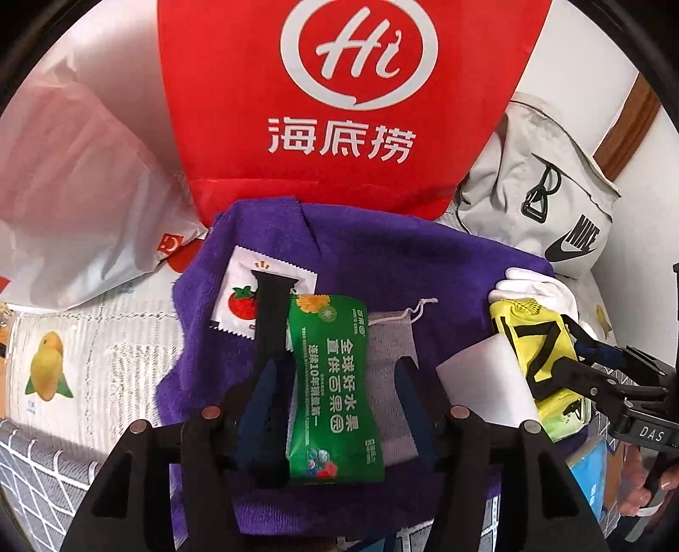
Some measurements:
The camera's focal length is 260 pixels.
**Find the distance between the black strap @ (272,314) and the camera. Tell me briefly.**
Close to 0.160 m.

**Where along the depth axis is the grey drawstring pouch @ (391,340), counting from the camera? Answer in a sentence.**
It's 0.173 m away.

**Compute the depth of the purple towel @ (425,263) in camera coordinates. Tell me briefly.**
Somewhere near 0.215 m.

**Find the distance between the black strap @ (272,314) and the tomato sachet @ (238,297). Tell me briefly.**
Close to 0.024 m.

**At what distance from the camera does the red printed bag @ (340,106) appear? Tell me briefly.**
0.124 m or so.

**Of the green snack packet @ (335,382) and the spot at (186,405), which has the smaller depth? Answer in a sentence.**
The spot at (186,405) is closest.

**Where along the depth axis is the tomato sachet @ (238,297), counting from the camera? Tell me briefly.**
Roughly 0.154 m from the viewpoint.

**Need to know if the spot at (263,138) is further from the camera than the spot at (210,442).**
Yes

